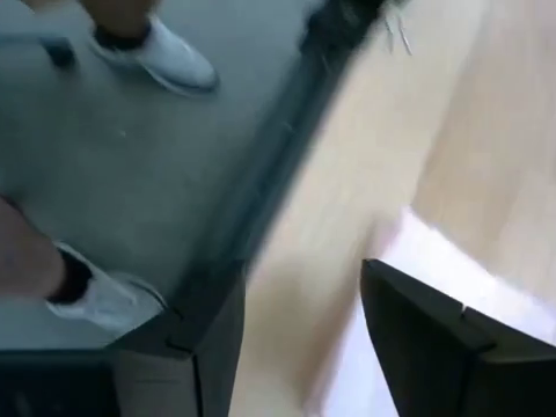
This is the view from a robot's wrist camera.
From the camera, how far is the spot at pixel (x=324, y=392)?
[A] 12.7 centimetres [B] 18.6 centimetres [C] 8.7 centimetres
[A]
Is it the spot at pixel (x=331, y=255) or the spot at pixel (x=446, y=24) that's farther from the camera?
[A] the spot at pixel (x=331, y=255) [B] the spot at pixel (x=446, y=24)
[B]
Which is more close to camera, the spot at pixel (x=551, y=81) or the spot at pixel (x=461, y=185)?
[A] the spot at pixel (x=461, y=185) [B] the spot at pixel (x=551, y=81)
[A]
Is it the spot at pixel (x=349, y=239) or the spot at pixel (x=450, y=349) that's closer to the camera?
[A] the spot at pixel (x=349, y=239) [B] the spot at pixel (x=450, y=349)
[B]
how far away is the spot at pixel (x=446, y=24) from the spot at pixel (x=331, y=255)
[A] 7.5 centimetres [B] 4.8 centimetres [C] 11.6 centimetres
[C]
